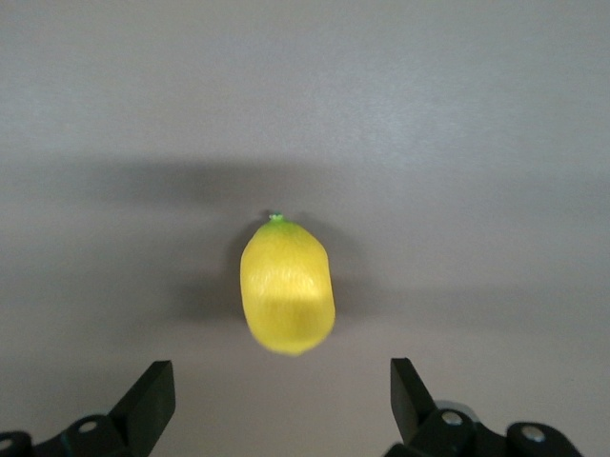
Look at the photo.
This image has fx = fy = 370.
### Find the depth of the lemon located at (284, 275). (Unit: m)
0.211 m

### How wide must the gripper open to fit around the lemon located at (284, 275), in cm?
5.3 cm

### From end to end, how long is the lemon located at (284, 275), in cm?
9.3 cm

